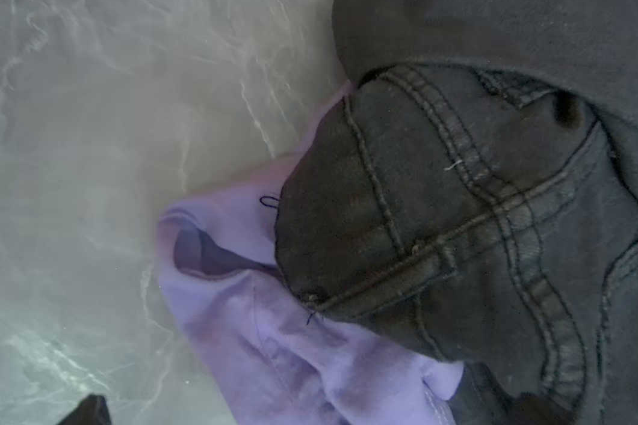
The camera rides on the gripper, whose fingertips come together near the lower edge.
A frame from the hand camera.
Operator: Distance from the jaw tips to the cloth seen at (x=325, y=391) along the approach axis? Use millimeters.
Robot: 59
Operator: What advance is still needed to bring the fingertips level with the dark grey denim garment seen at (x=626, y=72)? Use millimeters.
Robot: 105
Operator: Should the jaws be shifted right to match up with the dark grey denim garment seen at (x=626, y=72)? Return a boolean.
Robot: True
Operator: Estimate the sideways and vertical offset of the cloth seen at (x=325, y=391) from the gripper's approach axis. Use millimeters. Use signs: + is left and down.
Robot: -5, 66
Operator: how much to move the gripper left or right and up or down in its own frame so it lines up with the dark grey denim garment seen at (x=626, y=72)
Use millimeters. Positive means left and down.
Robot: -129, -53
